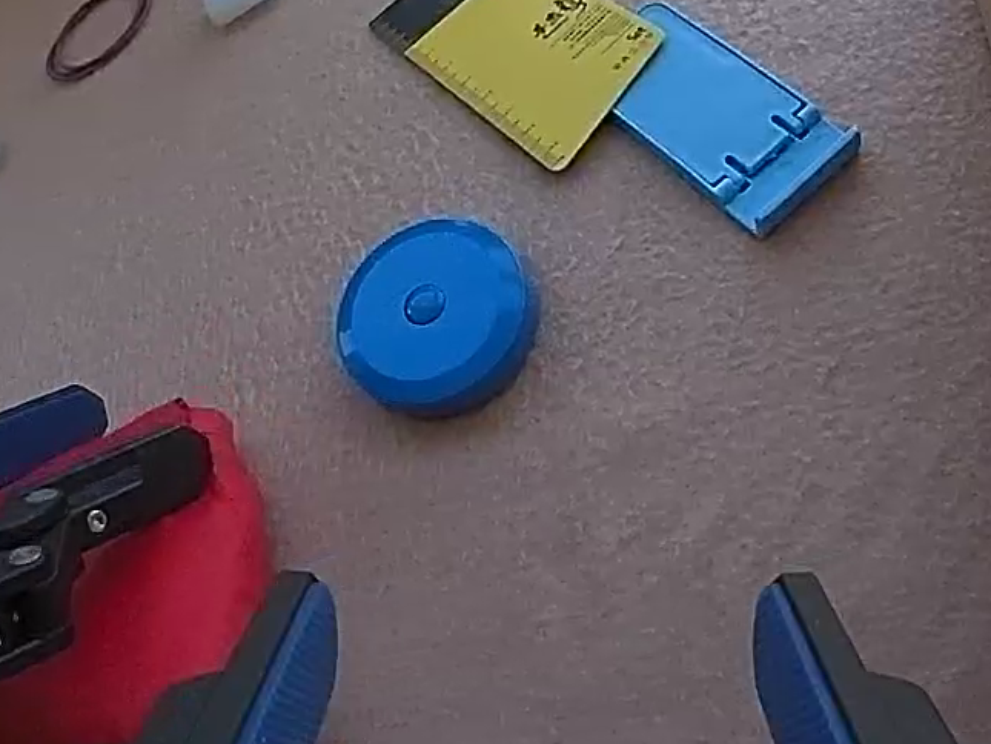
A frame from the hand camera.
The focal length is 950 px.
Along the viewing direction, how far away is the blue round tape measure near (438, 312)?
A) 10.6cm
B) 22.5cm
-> B) 22.5cm
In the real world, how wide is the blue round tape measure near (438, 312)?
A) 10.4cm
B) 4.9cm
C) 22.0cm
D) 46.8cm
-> B) 4.9cm
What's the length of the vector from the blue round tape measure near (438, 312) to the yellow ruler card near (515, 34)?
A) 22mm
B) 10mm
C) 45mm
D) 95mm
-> D) 95mm
